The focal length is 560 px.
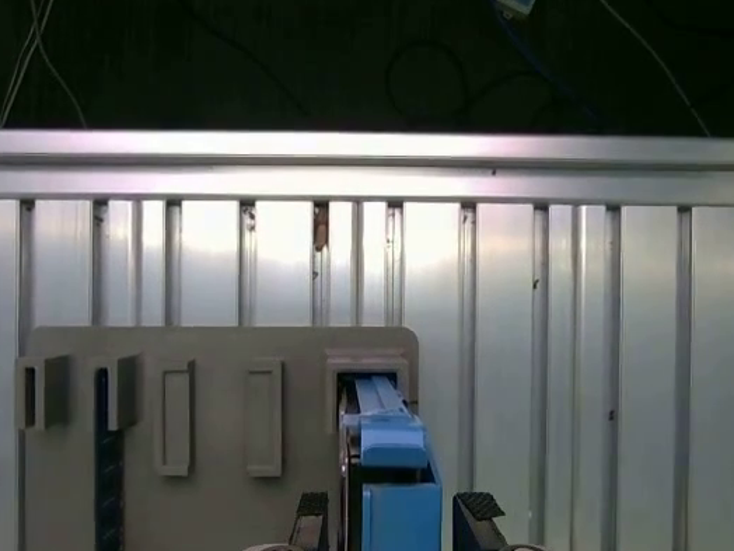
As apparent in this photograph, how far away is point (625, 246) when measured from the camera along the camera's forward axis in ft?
1.00

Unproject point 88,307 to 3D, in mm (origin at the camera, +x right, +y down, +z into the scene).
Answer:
(-150, 17, 296)

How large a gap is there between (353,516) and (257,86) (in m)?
1.12

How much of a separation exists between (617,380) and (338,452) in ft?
0.52

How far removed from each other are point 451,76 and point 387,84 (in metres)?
0.13

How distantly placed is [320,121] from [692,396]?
0.96m

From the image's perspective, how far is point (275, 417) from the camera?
10.99 inches

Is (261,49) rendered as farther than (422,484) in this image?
Yes

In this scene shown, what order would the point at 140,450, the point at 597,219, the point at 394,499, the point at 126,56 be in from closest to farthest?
the point at 394,499, the point at 140,450, the point at 597,219, the point at 126,56

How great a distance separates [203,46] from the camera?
45.24 inches

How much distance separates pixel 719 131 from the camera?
1.16 metres

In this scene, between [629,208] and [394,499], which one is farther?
[629,208]

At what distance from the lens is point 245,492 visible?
28.4cm

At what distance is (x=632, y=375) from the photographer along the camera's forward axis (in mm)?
303

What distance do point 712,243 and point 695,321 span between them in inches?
1.73

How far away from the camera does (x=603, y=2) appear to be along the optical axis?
1.16m

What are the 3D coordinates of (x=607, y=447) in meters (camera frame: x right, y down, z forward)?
(0.133, 0.095, 0.303)

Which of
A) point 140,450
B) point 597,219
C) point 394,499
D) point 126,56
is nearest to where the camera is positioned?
point 394,499

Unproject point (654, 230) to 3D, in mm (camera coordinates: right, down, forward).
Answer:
(158, -24, 306)

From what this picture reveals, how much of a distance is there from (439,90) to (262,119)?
36.3 cm

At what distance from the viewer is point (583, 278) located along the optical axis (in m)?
0.30

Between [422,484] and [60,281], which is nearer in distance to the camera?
[422,484]

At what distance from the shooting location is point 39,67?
3.750 ft
